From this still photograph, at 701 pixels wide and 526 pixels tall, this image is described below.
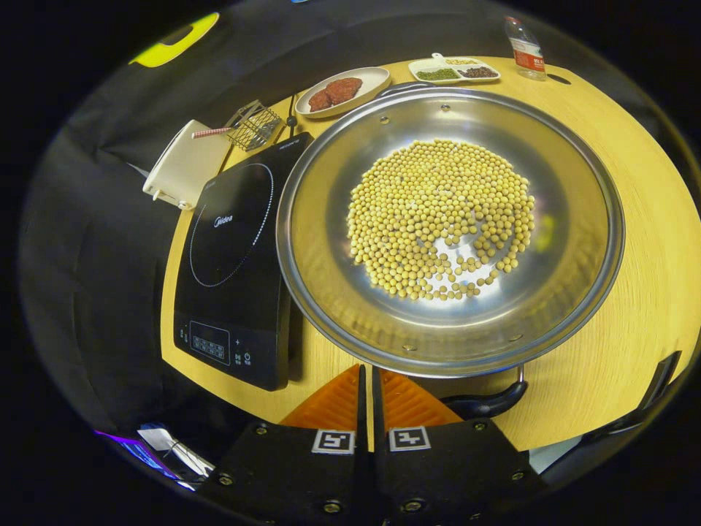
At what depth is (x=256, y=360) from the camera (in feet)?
0.666

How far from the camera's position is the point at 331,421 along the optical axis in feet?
0.259

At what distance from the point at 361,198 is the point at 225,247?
7.11 inches

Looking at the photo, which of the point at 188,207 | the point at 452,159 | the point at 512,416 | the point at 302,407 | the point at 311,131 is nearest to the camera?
the point at 302,407

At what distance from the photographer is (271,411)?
0.236m

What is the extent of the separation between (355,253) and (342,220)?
0.136 feet

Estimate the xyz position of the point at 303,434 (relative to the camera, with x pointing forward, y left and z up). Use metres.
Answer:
(0.062, 0.018, -0.070)

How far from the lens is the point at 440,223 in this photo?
0.184 m

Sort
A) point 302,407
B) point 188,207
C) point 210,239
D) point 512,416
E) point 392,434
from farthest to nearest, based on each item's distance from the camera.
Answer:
1. point 188,207
2. point 210,239
3. point 512,416
4. point 302,407
5. point 392,434

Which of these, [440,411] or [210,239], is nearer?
[440,411]

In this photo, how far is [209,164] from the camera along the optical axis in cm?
41.7

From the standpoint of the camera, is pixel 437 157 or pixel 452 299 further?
pixel 437 157

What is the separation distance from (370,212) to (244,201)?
17.2 cm

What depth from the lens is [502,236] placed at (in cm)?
15.7

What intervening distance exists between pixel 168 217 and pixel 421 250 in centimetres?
98.9

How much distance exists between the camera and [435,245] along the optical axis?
0.604ft

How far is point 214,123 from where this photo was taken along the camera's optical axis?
512 millimetres

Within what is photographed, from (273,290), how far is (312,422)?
15.5cm

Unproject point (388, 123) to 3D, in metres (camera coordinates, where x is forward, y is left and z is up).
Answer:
(0.206, -0.038, 0.169)

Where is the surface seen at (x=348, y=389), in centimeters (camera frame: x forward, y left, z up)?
(10.6, 0.2, -7.5)

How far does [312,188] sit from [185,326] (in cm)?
29.3

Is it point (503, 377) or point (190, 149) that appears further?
point (190, 149)

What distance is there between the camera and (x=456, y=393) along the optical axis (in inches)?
6.05
